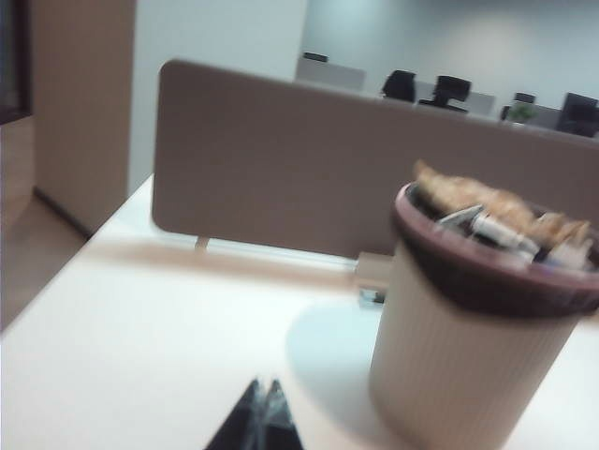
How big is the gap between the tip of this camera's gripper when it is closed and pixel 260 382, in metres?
0.488

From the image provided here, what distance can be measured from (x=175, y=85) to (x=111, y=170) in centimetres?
148.6

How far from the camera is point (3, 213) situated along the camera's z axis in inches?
93.75

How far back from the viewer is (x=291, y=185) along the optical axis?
811 mm

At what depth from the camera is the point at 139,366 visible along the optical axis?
53.8 centimetres

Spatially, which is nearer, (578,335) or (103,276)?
(103,276)

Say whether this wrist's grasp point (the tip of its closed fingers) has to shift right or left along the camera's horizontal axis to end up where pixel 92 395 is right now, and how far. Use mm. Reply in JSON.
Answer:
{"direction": "left", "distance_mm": 235}

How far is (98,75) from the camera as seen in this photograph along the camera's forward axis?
1.919 m

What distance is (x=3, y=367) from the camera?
0.496 metres

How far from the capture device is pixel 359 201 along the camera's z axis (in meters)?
0.833

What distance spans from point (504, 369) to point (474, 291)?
0.338ft

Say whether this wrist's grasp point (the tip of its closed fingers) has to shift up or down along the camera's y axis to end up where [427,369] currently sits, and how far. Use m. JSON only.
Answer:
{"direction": "down", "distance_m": 0.123}

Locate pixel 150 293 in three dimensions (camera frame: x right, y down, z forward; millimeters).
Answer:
(-252, 109, 684)

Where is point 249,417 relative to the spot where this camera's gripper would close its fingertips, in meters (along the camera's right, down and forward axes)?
(-0.002, 0.000, -0.011)

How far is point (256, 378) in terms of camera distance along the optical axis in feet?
1.828

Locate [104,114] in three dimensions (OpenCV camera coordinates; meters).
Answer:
(-0.931, -0.510, 1.959)

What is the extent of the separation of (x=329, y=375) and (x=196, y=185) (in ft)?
1.404

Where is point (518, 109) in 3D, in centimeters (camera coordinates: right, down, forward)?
(218.3, -120.6, 441.1)

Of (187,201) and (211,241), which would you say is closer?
(187,201)

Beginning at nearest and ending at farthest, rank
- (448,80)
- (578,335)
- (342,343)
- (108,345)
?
(108,345)
(342,343)
(578,335)
(448,80)

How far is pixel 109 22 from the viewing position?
1784 millimetres

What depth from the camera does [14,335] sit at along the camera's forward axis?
545mm

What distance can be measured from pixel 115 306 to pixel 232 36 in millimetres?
1747

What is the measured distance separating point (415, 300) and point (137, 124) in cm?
170.2

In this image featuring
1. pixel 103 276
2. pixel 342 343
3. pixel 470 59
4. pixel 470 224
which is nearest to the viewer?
pixel 470 224

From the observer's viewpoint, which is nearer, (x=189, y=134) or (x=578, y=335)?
(x=189, y=134)

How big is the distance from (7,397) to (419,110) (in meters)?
0.728
